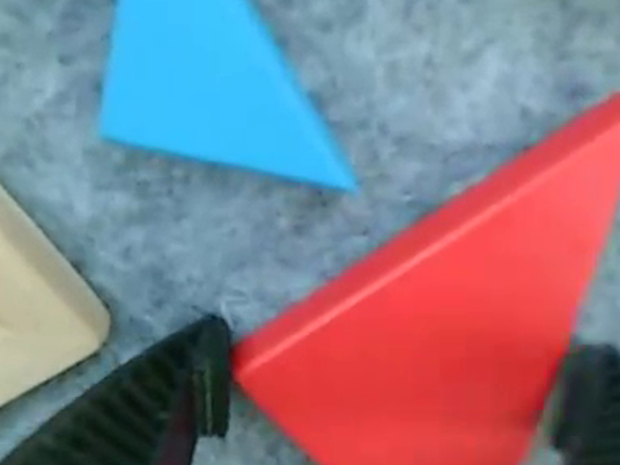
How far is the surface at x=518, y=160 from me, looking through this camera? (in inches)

It's 4.0 in away.

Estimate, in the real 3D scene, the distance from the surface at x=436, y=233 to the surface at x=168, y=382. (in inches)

Just about 1.7 in.

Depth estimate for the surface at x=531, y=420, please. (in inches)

Around 4.7 in.

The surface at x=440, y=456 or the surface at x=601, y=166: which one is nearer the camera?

The surface at x=601, y=166 is in front.

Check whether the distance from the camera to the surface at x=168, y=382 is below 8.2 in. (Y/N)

Y

